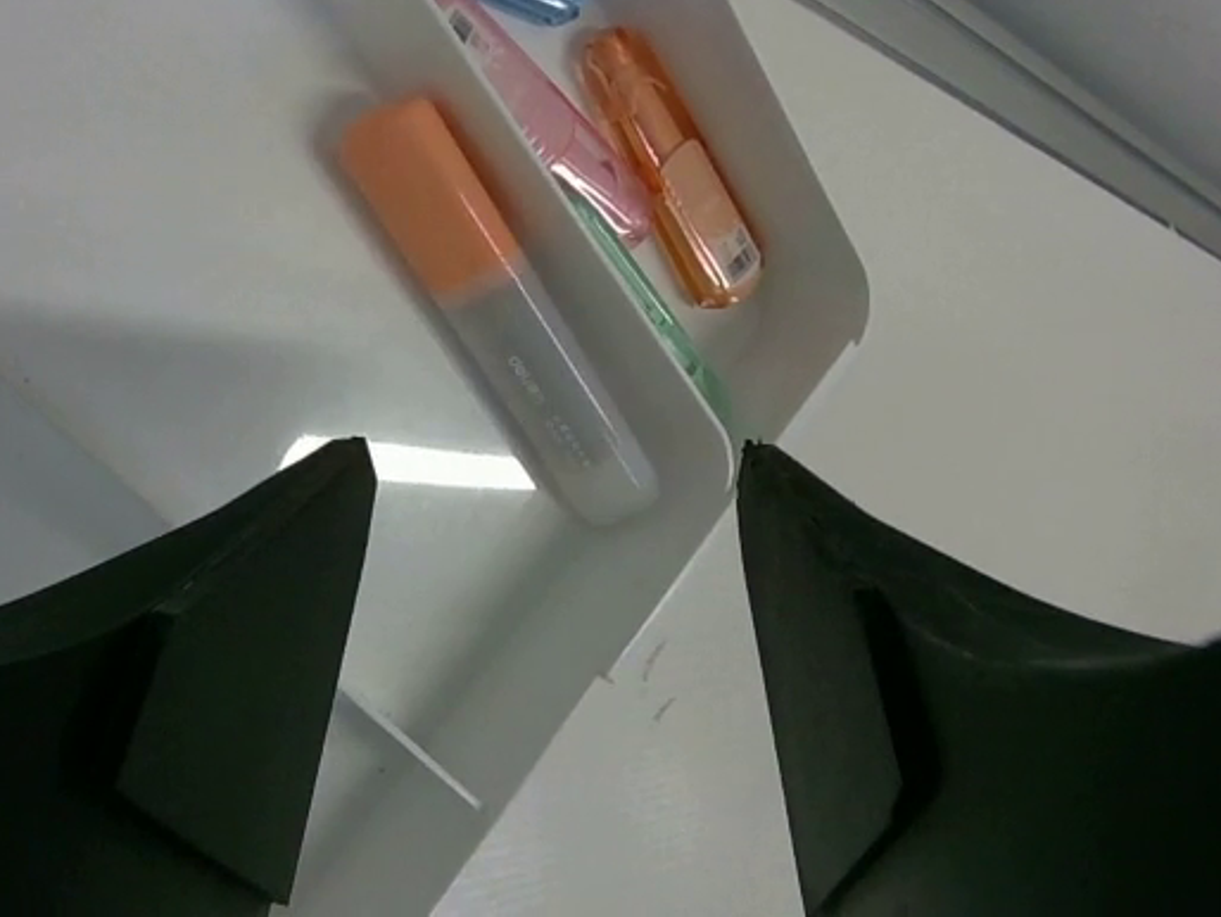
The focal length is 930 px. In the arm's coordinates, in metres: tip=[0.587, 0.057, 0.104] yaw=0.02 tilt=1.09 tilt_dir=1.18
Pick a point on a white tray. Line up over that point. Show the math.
White tray: at (100, 27)
Where the gripper would land: (348, 454)
Error right in the image ≈ -0.055 m
Error up in the image ≈ 0.083 m
Image right, in the arm's axes = (cos(yaw), sin(yaw)) = (cos(0.02), sin(0.02)) = (1.000, 0.020)
Image up, in the arm's axes = (-sin(yaw), cos(yaw)) = (-0.020, 1.000)
Move = error right · image right + error up · image up = -0.055 · (1.000, 0.020) + 0.083 · (-0.020, 1.000) = (-0.057, 0.082) m
Target = tip + move = (0.587, 0.057) + (-0.057, 0.082) = (0.530, 0.139) m
Length of the move = √((-0.057)² + 0.082²) = 0.100 m
Lined up already (within 0.02 m)? 0.100 ≥ 0.02, so no
